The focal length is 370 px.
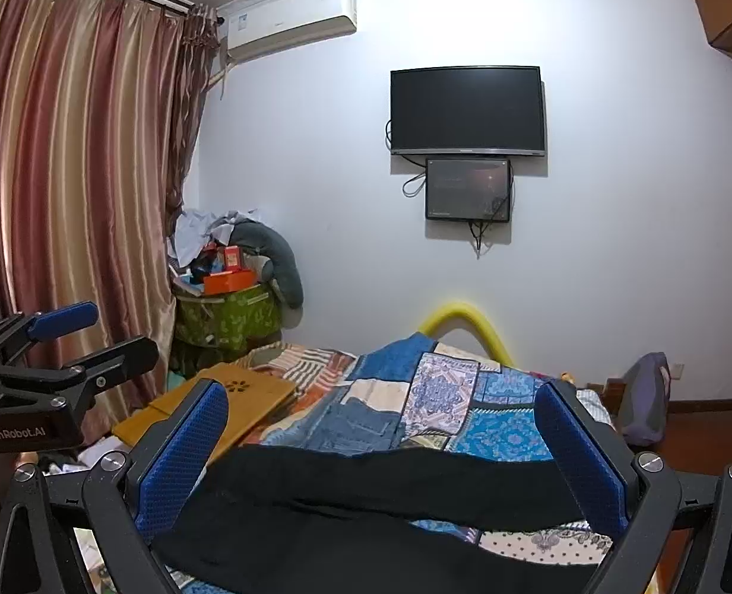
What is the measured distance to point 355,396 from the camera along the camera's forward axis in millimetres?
970

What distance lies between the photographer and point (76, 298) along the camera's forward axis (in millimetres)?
1333

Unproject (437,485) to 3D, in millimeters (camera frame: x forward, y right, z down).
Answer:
(549, 116, 316)

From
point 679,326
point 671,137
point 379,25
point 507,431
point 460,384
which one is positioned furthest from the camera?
point 379,25

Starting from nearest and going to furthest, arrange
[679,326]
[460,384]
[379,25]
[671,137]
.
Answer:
[460,384] < [671,137] < [679,326] < [379,25]

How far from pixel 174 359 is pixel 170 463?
2.198 metres

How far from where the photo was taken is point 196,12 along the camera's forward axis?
5.561ft

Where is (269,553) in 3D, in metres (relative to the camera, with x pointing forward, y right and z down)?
(0.385, -0.130, 0.339)

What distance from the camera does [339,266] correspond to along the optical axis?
1.974 meters

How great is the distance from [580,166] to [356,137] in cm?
112.9

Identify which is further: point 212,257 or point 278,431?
point 212,257

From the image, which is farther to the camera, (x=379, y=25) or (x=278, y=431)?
(x=379, y=25)

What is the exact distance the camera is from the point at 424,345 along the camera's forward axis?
1124 mm

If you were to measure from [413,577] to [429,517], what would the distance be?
0.134 meters

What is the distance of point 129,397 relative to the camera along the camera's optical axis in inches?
61.57

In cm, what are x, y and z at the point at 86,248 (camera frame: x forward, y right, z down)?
(138.6, -135.2, -21.9)

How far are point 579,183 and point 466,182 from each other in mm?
548

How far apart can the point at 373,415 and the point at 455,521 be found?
1.338 feet

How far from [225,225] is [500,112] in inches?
60.86

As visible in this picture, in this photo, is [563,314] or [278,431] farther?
[563,314]

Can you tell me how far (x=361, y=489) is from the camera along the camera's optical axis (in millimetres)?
532

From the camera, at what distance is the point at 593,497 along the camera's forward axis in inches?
2.89

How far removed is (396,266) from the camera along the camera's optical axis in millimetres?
1863
